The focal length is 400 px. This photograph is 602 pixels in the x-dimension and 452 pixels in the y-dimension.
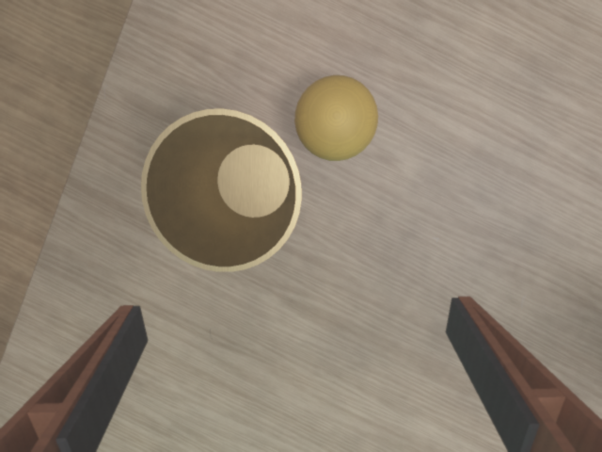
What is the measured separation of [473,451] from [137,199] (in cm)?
35.3

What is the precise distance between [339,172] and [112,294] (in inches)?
8.53

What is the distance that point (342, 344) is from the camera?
33.0cm

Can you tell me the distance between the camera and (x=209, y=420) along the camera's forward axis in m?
0.352

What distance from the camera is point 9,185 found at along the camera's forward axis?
1073 millimetres

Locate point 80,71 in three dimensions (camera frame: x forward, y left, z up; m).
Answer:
(1.005, 0.559, 0.392)

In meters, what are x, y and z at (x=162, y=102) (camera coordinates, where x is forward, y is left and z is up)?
(0.306, 0.107, 0.095)

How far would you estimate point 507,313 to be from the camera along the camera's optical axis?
315mm

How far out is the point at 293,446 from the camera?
351 mm

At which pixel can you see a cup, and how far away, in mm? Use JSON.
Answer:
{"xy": [221, 190], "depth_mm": 311}

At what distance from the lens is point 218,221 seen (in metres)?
0.282

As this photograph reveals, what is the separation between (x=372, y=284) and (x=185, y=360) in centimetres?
17.3

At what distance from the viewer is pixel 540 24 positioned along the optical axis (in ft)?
0.909

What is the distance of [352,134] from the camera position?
249mm

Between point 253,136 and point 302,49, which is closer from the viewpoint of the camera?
point 253,136

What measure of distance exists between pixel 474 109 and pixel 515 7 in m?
0.073

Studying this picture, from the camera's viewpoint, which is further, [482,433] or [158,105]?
[482,433]

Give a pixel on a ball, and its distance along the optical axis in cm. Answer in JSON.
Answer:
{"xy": [336, 118], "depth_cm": 24.3}

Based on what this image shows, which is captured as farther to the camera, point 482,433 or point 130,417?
point 130,417
